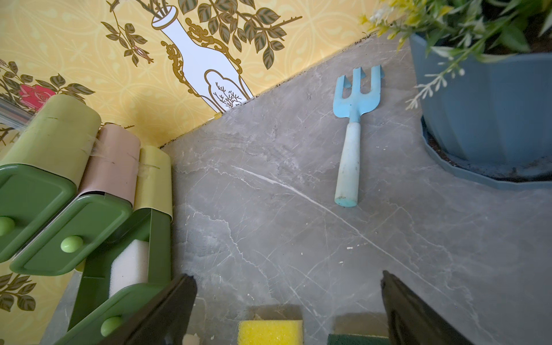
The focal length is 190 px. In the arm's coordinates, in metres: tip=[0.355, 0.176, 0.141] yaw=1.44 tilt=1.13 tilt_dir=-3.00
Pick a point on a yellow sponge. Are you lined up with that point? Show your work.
Yellow sponge: pixel (277, 332)
Spot straight below the gripper: (351, 300)
Offset right in the picture ≈ -0.073 m
Offset up in the picture ≈ -0.026 m
Picture right, in the arm's axes = (cos(yaw), sin(yaw)) = (cos(1.44), sin(1.44)) = (0.130, 0.991)
Picture up, in the arm's axes = (-sin(yaw), cos(yaw)) = (-0.991, 0.130)
Move = offset right · picture right + offset up · picture up = -0.073 · (0.130, 0.991) + (-0.026) · (-0.991, 0.130) = (0.016, -0.076) m
New position = tip + move = (0.355, 0.176) + (0.016, -0.076) = (0.371, 0.100) m
Length of the move = √(0.016² + (-0.076)²) = 0.078 m
Lined up (within 0.02 m)? 0.078 ≥ 0.02, so no
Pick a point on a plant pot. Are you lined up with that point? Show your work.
Plant pot: pixel (487, 116)
Spot straight below the gripper: (351, 300)
Offset right in the picture ≈ 0.130 m
Offset up in the picture ≈ 0.095 m
Picture right, in the arm's axes = (cos(yaw), sin(yaw)) = (cos(1.44), sin(1.44)) = (0.130, 0.991)
Picture up, in the arm's axes = (-sin(yaw), cos(yaw)) = (-0.991, 0.130)
Move = offset right · picture right + offset up · picture up = 0.130 · (0.130, 0.991) + 0.095 · (-0.991, 0.130) = (-0.077, 0.141) m
New position = tip + move = (0.355, 0.176) + (-0.077, 0.141) = (0.278, 0.317) m
Length of the move = √((-0.077)² + 0.141²) = 0.161 m
Lined up (within 0.02 m)? 0.161 ≥ 0.02, so no
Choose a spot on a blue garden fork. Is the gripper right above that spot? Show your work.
Blue garden fork: pixel (349, 107)
Spot straight below the gripper: (351, 300)
Offset right in the picture ≈ 0.046 m
Offset up in the picture ≈ 0.213 m
Picture right, in the arm's axes = (cos(yaw), sin(yaw)) = (cos(1.44), sin(1.44)) = (0.130, 0.991)
Picture up, in the arm's axes = (-sin(yaw), cos(yaw)) = (-0.991, 0.130)
Move = offset right · picture right + offset up · picture up = 0.046 · (0.130, 0.991) + 0.213 · (-0.991, 0.130) = (-0.205, 0.073) m
New position = tip + move = (0.355, 0.176) + (-0.205, 0.073) = (0.150, 0.249) m
Length of the move = √((-0.205)² + 0.073²) = 0.218 m
Lined up (within 0.02 m)? 0.218 ≥ 0.02, so no
